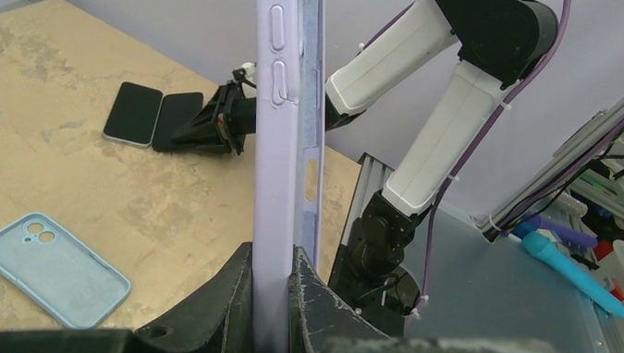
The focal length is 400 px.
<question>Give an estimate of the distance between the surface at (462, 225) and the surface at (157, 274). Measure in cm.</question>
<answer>Around 60 cm, point to point.</answer>
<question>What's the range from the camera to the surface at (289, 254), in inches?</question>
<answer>4 in or so.</answer>
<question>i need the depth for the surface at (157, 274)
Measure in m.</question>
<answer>The depth is 0.47 m.</answer>
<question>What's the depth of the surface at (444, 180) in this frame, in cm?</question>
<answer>The depth is 48 cm.</answer>
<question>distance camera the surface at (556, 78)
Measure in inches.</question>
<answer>About 26 in from the camera.</answer>
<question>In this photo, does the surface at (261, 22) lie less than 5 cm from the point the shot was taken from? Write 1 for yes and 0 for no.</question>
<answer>0</answer>
